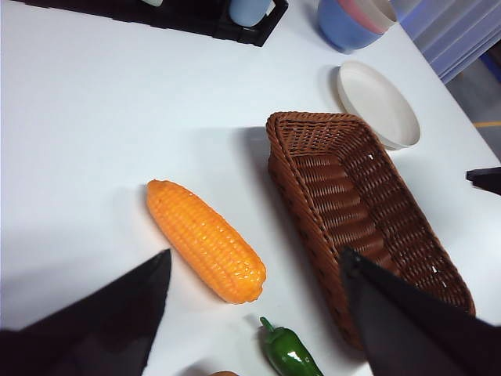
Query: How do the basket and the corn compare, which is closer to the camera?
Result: the corn
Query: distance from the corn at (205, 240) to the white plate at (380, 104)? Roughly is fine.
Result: 54 cm
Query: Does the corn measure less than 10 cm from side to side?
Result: yep
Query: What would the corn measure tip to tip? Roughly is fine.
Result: 14 cm
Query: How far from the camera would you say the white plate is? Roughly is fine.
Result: 71 cm
